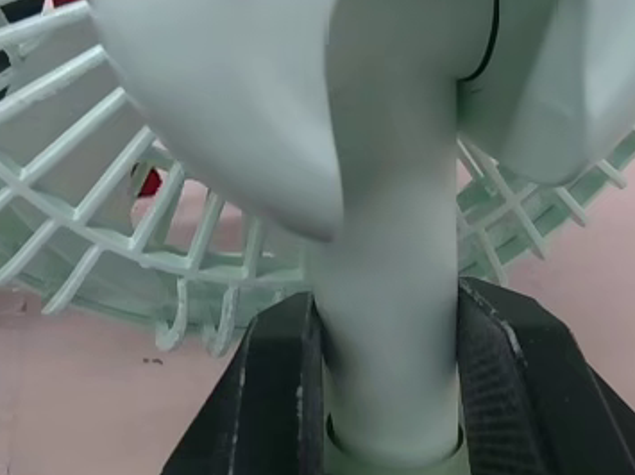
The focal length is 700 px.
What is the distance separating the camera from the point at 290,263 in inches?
3.85

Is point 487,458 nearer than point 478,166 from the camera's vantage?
Yes

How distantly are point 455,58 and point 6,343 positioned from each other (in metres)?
0.24

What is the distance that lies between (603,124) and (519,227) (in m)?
0.05

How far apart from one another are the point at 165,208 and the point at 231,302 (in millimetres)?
16

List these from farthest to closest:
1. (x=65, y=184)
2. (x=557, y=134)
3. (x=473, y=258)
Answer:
(x=473, y=258)
(x=65, y=184)
(x=557, y=134)

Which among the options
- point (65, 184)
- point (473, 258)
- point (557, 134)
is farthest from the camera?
point (473, 258)

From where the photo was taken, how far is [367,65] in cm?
6.6

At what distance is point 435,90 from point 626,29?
0.02 metres

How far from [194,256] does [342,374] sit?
0.03 meters

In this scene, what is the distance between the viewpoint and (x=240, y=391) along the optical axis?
0.228 ft

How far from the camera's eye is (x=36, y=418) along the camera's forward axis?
0.23m

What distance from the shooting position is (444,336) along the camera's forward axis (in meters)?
0.09

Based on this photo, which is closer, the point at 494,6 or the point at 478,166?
the point at 494,6

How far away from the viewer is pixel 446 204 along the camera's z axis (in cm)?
8.0

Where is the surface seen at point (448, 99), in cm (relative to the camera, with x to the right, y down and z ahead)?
(1.3, -1.4, 7.2)

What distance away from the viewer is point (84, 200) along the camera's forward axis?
0.09 metres

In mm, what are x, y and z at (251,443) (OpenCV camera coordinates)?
(-6, 19, 65)

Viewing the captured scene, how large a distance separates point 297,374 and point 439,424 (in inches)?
1.28

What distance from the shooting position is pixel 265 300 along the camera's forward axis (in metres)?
0.10

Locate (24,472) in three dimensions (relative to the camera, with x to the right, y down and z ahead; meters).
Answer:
(-0.091, 0.073, 0.217)

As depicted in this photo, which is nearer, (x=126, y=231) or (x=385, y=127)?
(x=385, y=127)

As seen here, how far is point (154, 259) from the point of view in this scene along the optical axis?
9.3 cm
